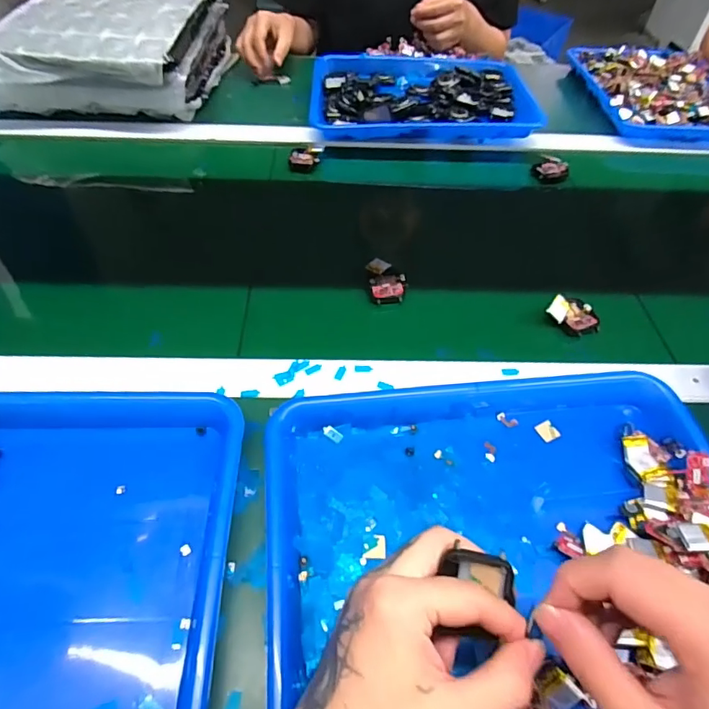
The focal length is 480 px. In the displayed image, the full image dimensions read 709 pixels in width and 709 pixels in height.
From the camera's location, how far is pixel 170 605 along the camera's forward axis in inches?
11.95

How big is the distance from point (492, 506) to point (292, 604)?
0.518ft

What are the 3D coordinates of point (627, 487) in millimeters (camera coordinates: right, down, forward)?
(204, 99, 358)

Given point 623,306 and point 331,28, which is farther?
point 331,28

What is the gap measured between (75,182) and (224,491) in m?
0.653

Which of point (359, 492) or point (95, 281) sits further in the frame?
point (95, 281)

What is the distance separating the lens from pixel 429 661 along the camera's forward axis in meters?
0.204

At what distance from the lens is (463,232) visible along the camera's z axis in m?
1.066

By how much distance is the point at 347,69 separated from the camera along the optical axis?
0.770 metres

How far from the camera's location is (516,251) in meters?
1.019

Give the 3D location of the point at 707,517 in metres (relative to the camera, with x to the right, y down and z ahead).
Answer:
(0.239, 0.111, 0.324)

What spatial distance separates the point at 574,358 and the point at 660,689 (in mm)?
313

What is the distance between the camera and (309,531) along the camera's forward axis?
332mm

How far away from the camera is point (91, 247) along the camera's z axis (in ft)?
6.392

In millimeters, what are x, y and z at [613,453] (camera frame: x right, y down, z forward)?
(205, 78, 379)

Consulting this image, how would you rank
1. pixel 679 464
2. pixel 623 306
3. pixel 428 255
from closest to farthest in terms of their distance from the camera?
pixel 679 464 < pixel 623 306 < pixel 428 255

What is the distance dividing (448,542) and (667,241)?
1.311 meters

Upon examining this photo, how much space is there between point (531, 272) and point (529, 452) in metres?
0.725

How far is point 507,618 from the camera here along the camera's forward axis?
22.5cm

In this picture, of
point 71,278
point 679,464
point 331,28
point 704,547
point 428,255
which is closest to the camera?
point 704,547

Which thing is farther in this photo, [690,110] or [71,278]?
[71,278]

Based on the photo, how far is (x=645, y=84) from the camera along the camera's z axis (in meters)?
0.769

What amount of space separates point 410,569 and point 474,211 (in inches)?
36.54
